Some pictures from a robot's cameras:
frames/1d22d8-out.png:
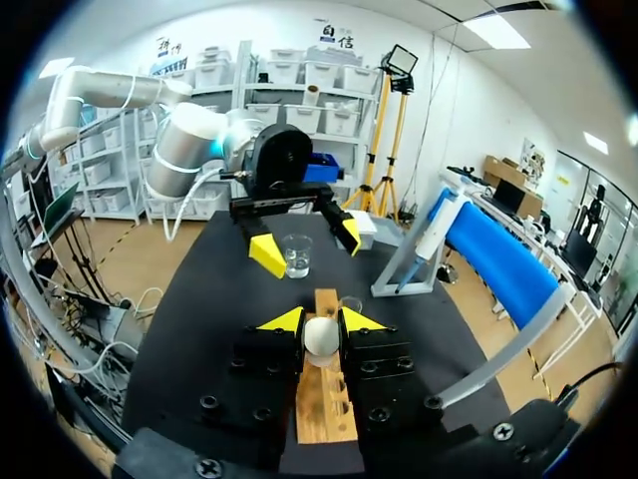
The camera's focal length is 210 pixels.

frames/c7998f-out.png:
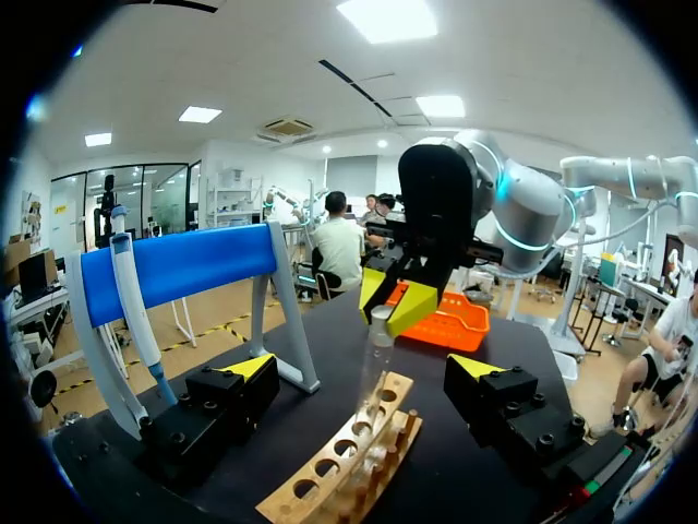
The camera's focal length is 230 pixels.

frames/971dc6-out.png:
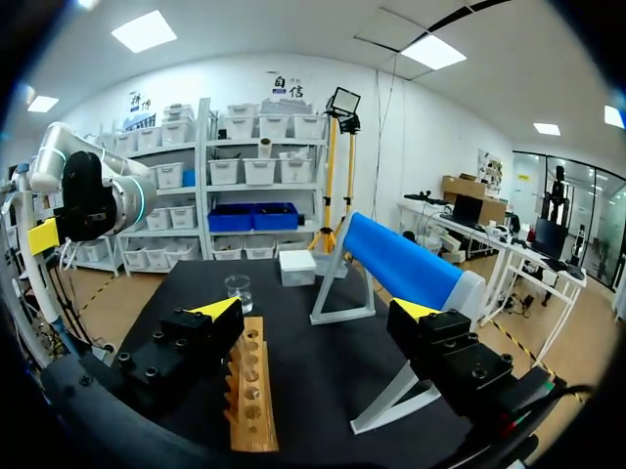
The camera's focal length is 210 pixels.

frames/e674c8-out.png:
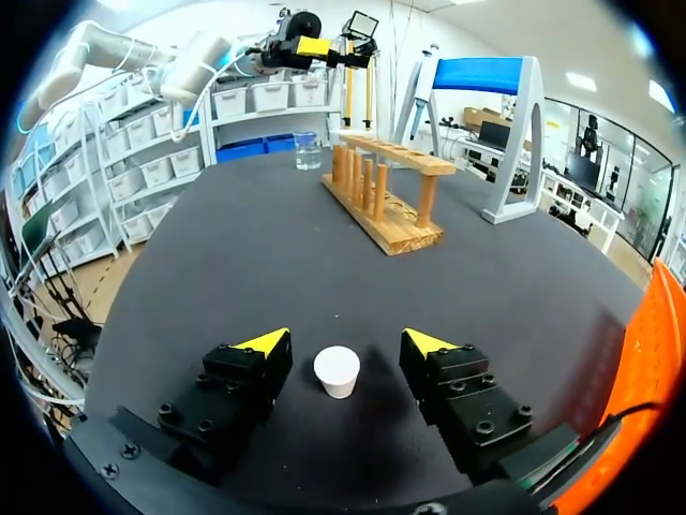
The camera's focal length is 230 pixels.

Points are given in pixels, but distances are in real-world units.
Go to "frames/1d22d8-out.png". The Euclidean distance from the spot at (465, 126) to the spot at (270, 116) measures 8 feet.
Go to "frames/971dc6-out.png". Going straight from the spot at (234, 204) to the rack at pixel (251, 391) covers 8 feet.
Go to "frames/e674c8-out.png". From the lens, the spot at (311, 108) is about 5 feet away.
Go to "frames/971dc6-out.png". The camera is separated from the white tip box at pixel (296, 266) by 2 feet.
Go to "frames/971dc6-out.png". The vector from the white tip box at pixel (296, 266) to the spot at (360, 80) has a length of 9 feet.
